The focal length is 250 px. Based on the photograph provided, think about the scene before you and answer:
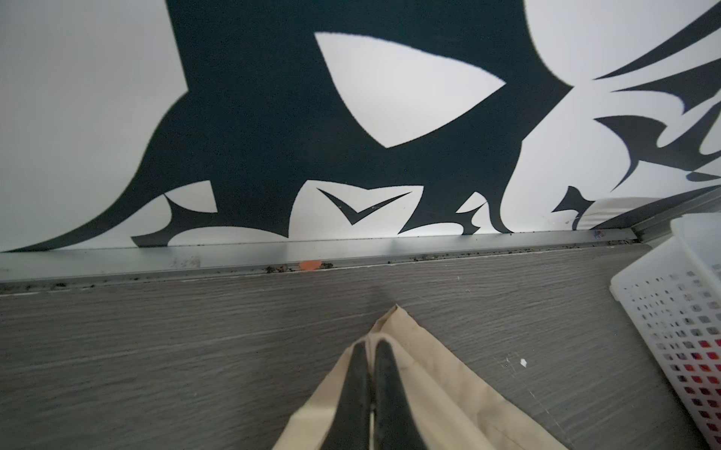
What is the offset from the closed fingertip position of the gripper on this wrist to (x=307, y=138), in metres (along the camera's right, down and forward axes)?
(-0.038, -0.099, 0.070)

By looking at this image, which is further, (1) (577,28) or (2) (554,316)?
(2) (554,316)

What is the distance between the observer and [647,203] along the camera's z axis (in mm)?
397

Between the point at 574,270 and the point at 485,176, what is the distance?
239 millimetres

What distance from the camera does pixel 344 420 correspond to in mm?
61

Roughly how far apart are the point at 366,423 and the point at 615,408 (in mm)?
363

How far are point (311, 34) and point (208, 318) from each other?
19.3 centimetres

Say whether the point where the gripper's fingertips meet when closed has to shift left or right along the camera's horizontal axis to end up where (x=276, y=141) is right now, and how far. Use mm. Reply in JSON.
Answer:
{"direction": "left", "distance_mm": 57}

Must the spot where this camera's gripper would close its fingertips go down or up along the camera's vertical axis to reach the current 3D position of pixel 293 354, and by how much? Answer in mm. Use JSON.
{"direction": "down", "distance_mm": 49}

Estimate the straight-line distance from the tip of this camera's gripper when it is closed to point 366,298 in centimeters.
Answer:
14.6

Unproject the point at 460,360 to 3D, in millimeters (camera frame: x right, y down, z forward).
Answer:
(88, 127, 238)

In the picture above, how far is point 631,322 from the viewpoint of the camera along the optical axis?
1.122 ft

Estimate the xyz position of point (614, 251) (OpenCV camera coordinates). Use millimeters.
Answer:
(405, 53, 413)

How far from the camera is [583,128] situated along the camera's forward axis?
8.55 inches

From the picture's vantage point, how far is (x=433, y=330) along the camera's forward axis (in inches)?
9.60

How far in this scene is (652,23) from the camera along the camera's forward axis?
5.83 inches

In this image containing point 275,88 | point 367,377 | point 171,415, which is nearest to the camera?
point 367,377

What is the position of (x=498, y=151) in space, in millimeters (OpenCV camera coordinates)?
(112, -53, 217)

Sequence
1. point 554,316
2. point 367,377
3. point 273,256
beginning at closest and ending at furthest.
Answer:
point 367,377
point 273,256
point 554,316

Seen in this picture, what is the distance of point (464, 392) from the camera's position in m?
0.222

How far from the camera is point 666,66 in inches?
6.99

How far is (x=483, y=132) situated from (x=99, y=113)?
234mm

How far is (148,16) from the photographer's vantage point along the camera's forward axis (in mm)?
101

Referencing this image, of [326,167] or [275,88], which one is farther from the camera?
[326,167]

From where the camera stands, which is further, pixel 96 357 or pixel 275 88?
pixel 96 357
